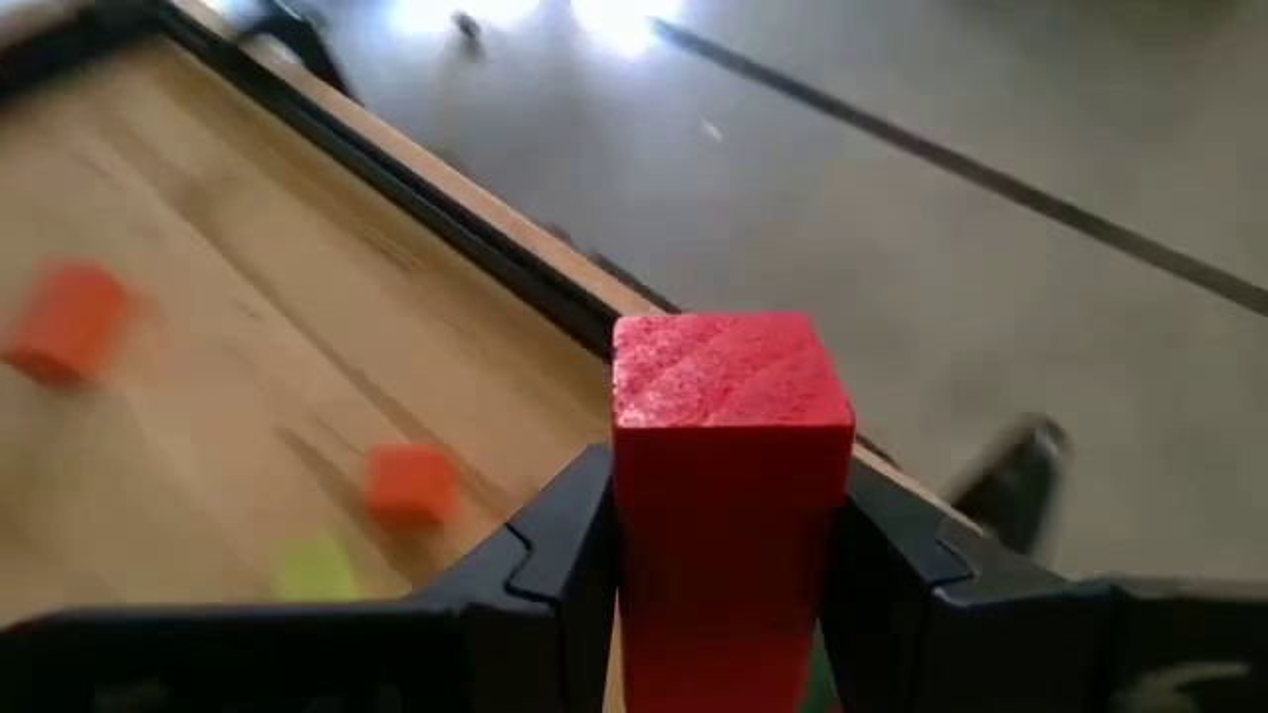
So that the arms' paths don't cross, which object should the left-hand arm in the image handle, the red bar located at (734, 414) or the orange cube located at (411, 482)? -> the orange cube
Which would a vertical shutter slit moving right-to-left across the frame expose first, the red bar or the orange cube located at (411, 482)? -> the red bar
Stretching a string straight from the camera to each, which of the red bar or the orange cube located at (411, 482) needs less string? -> the red bar
